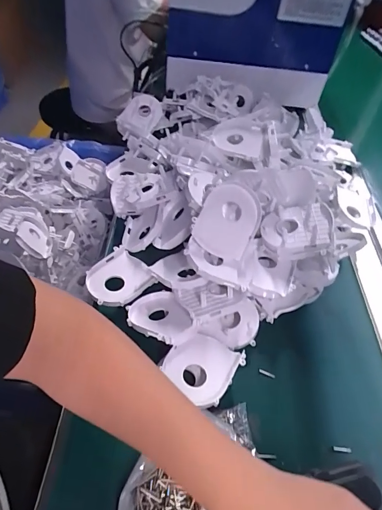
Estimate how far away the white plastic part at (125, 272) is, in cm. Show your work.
Edges: (95, 300), (143, 262)
Real span: about 7.4 cm
Span in pixels = sqrt((143 - 95)^2 + (300 - 262)^2) = 61 px
Focal length: about 350 px
Depth = focal length * real span / span in pixels = 350 * 7.4 / 61 = 42.5 cm
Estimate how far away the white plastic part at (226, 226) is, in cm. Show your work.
Edges: (244, 187), (211, 254)
Real span: about 8.1 cm
Span in pixels = sqrt((244 - 211)^2 + (254 - 187)^2) = 75 px
Depth = focal length * real span / span in pixels = 350 * 8.1 / 75 = 37.8 cm
